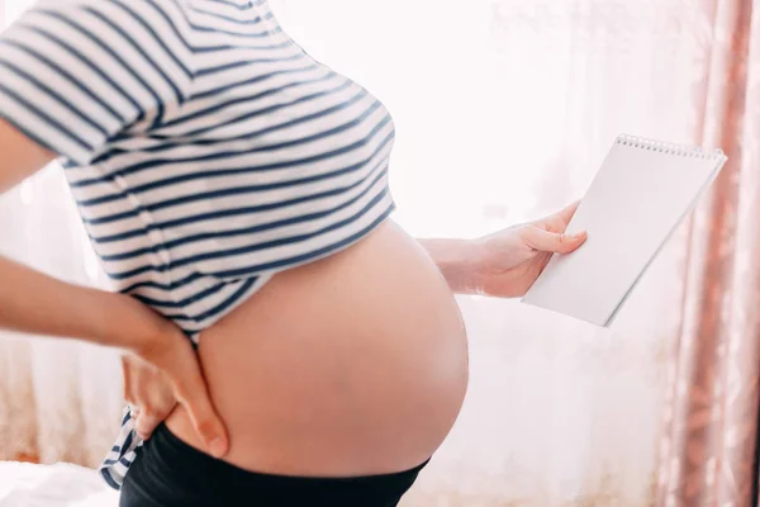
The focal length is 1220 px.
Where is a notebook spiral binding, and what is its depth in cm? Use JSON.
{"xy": [670, 148], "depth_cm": 125.1}
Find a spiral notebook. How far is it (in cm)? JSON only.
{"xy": [625, 224], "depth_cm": 125.4}
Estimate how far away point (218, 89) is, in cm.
94.2
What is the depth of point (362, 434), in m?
1.025
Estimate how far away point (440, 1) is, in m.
1.787
